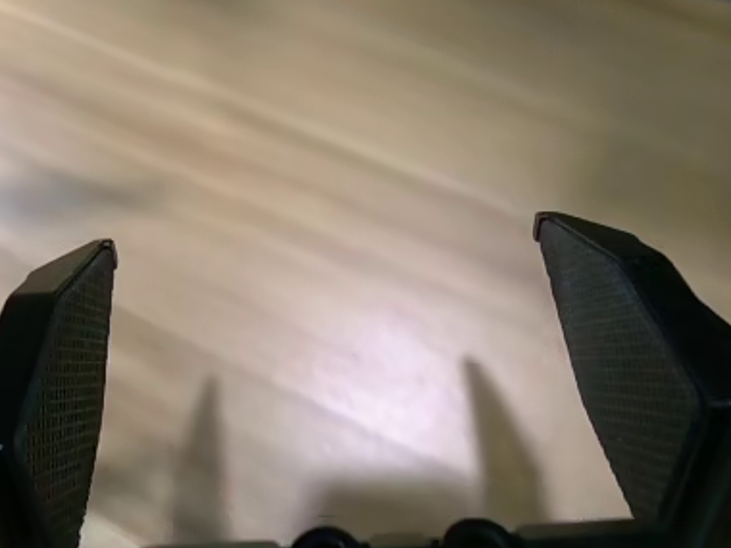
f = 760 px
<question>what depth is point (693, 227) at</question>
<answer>23.9 centimetres</answer>
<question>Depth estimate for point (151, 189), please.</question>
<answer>24.3 centimetres</answer>
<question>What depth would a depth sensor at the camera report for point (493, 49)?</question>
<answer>25.7 centimetres</answer>
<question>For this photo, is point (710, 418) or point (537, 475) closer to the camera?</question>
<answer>point (710, 418)</answer>
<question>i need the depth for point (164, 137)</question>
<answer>24.8 centimetres</answer>
